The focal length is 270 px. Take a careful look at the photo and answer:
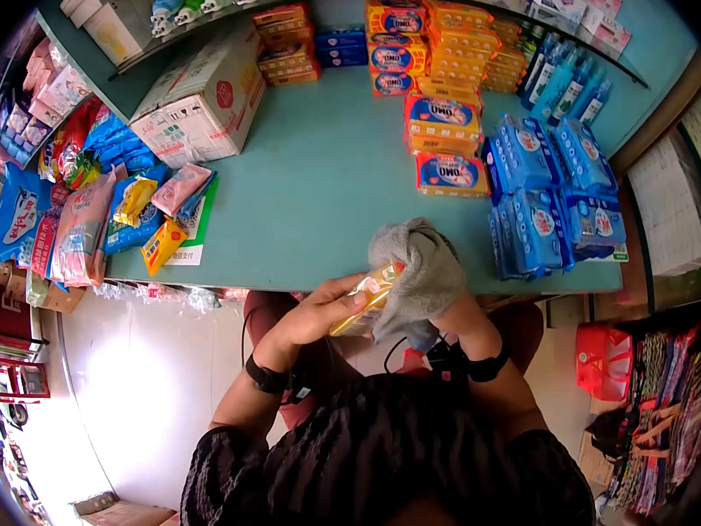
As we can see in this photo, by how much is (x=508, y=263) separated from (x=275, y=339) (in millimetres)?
325

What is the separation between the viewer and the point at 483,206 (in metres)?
0.40

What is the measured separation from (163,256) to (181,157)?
0.21 m

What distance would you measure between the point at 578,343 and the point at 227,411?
1319 mm

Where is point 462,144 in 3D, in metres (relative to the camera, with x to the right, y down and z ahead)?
(0.175, -0.188, 0.371)

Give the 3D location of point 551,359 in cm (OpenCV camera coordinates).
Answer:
(79.3, 37.3, 79.3)

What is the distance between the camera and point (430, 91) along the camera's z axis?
406mm

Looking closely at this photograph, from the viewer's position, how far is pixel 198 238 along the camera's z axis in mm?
433

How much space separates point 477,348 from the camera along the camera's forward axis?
0.874 ft

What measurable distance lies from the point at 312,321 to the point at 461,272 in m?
0.16

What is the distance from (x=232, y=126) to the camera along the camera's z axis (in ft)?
1.38

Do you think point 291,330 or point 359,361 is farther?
point 359,361

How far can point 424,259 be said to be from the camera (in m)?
0.24

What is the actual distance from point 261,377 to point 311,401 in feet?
0.62

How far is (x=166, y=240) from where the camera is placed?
1.344ft

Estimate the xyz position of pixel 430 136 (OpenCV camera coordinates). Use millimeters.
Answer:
(122, -193, 367)

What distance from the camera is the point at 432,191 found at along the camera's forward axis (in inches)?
15.62

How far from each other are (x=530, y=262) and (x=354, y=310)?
23.1 cm

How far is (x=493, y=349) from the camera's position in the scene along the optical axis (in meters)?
0.27
